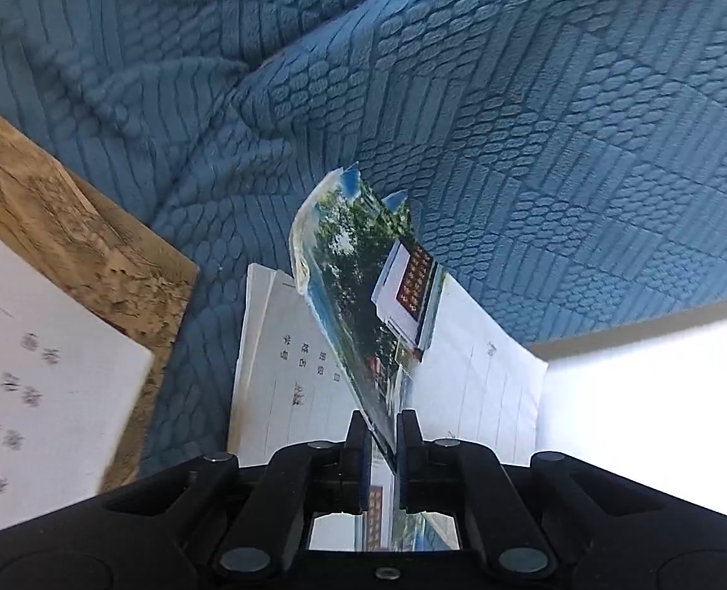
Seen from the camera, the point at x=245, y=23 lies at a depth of 25 cm.
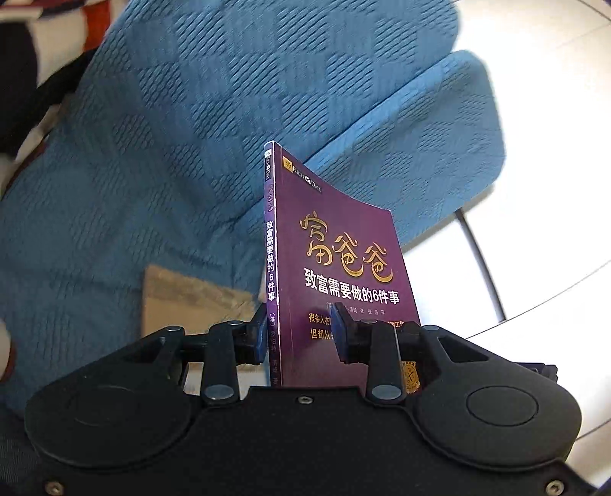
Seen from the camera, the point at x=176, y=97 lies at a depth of 32 cm.
